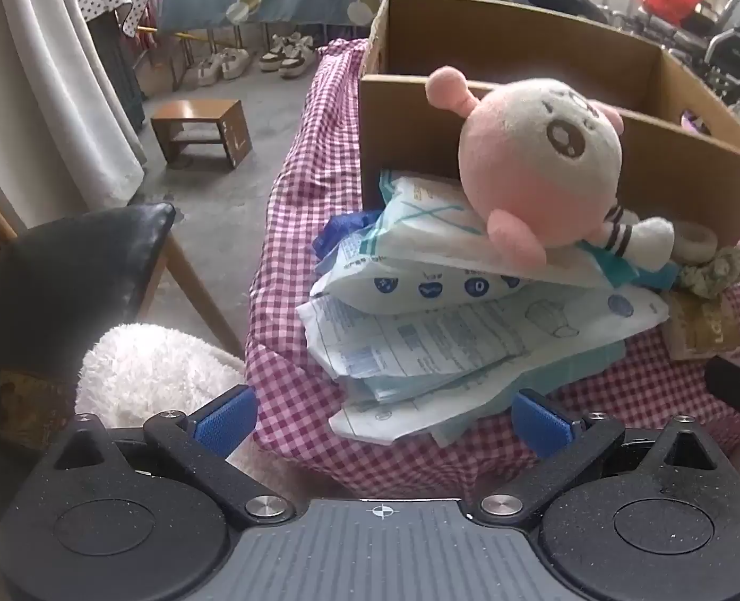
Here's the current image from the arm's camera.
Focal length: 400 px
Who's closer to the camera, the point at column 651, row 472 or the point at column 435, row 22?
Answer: The point at column 651, row 472 is nearer the lens.
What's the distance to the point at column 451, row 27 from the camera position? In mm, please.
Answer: It's about 376 mm away.
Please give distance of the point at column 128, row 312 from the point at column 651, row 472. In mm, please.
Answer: Straight line: 394 mm.
